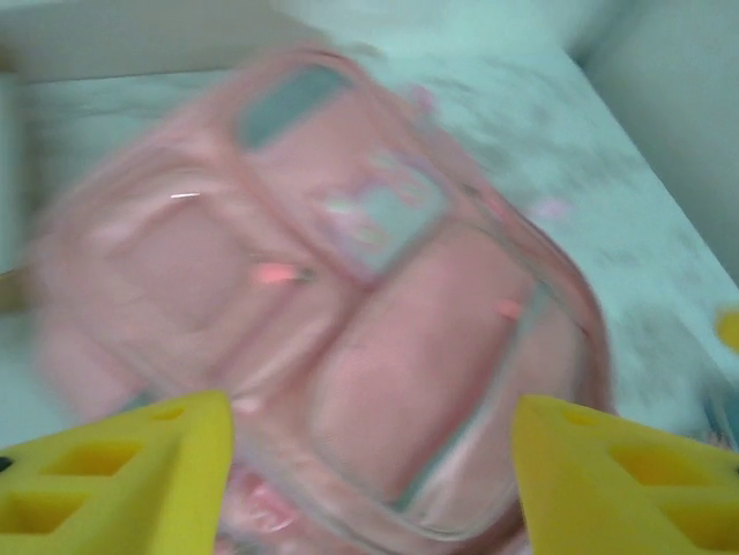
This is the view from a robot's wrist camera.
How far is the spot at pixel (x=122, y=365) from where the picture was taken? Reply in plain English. From the viewpoint of this photo, the spot at pixel (x=122, y=365) is 27.5 cm away.
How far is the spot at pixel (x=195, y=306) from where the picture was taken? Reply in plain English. From the viewpoint of this photo, the spot at pixel (x=195, y=306) is 29.6 cm away.
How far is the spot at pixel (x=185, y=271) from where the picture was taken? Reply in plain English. From the viewpoint of this photo, the spot at pixel (x=185, y=271) is 30.0 cm away.
